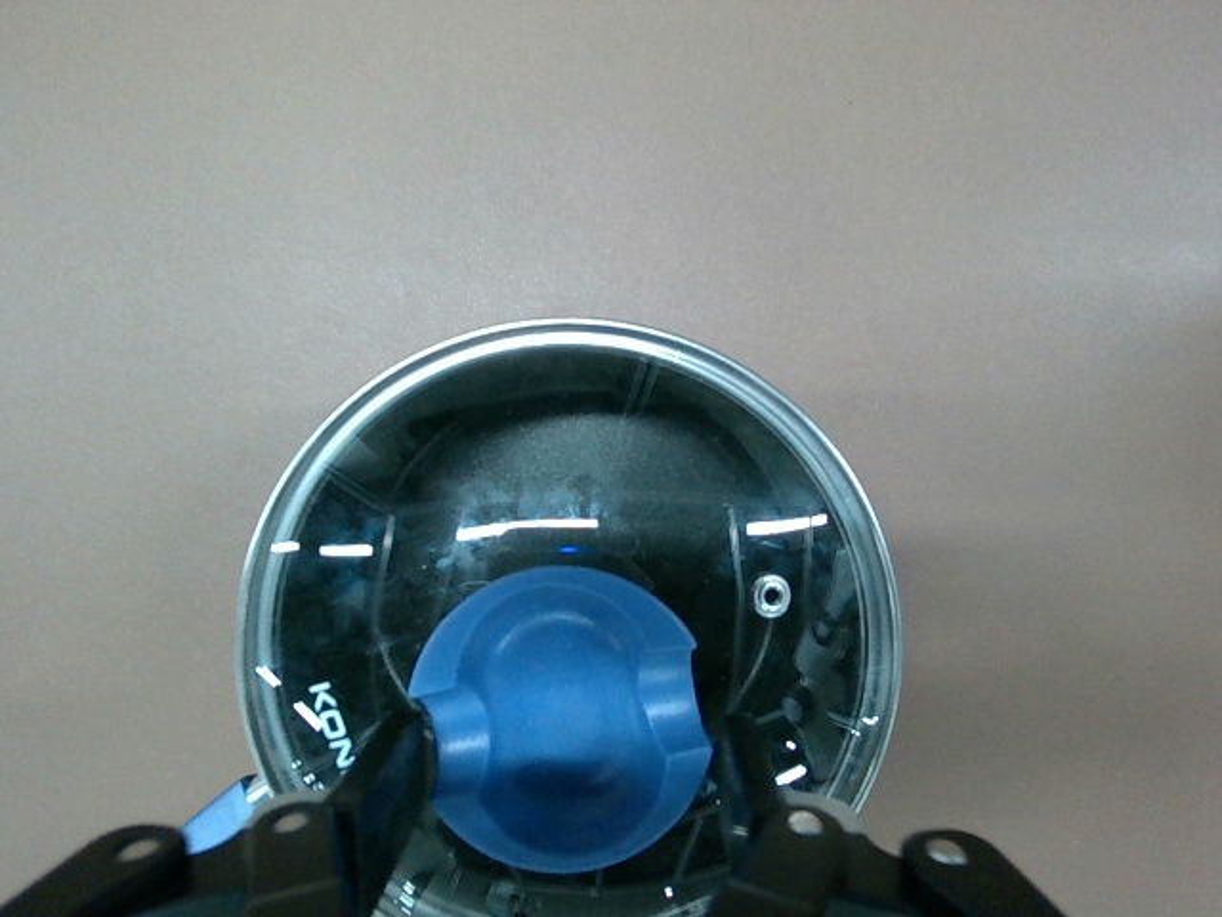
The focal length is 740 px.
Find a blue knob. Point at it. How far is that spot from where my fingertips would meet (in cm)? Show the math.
Where the fingertips would meet: at (570, 746), depth ≈ 16.4 cm
Blue knob: at (566, 719), depth ≈ 14.5 cm
Forward = object depth - fingertip depth = 14.5 - 16.4 = -1.9 cm
Right of the fingertips ≈ 0.0 cm
Down from the fingertips ≈ -1.3 cm
Straight-line distance = sqrt(forward^2 + right^2 + down^2) = sqrt((-1.9)^2 + 0.0^2 + (-1.3)^2) = 2.3 cm
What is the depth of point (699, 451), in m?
0.190
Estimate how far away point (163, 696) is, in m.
0.273
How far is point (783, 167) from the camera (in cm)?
27.0
